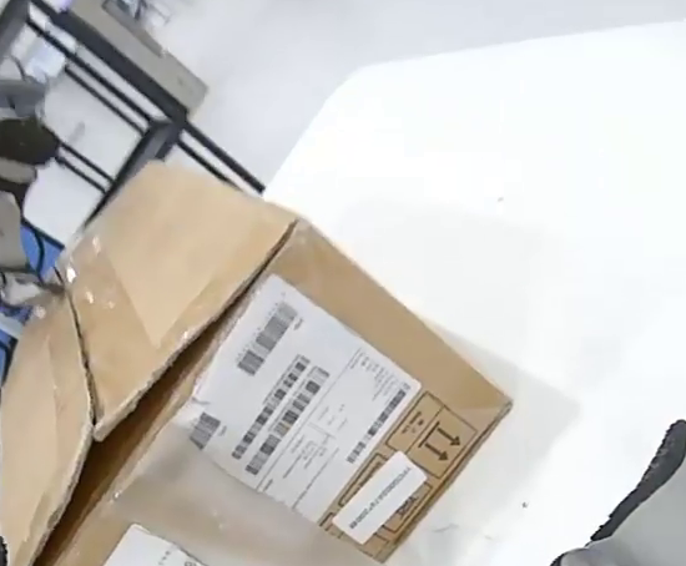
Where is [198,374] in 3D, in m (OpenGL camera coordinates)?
(-0.061, -0.038, -0.235)

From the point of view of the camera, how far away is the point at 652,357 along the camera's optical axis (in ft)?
0.92

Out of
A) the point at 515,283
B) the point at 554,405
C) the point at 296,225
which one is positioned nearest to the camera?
the point at 296,225

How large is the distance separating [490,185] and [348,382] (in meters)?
0.23

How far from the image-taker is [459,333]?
1.252ft

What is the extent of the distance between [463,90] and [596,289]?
0.902 feet

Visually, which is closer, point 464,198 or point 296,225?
point 296,225

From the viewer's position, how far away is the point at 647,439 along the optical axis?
0.840 ft

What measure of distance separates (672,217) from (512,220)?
10.7 centimetres

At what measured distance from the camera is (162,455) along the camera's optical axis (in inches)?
9.09

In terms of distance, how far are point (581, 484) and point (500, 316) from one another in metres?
0.12

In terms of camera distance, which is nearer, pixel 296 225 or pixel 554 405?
pixel 296 225

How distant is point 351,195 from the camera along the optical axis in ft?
1.93

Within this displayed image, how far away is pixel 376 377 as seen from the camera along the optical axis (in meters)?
0.27

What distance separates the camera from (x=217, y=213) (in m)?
0.31

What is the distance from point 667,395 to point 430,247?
22.2cm

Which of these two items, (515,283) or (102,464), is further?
(515,283)

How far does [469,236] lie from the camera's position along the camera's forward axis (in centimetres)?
43.0

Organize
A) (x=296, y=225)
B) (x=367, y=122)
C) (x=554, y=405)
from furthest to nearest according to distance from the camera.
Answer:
(x=367, y=122) > (x=554, y=405) > (x=296, y=225)

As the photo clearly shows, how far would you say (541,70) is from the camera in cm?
47.7

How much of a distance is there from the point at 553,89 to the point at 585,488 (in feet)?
0.98

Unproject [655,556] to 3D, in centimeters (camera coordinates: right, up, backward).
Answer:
(4.3, -3.8, -7.9)

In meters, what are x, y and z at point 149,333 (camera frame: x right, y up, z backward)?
(-0.093, -0.025, -0.273)
